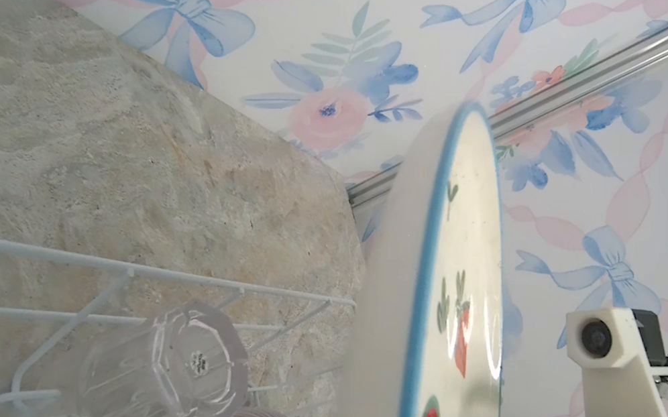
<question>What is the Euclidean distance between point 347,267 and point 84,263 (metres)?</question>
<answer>I get 0.445 m.</answer>
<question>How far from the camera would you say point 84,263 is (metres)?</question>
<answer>It's about 0.324 m away.</answer>
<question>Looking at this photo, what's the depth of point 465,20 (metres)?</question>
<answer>Roughly 0.577 m from the viewpoint.</answer>
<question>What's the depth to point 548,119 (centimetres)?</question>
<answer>About 77.4 cm from the camera.</answer>
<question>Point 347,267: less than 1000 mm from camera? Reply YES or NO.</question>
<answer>YES</answer>
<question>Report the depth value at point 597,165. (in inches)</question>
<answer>Around 28.4 in.</answer>
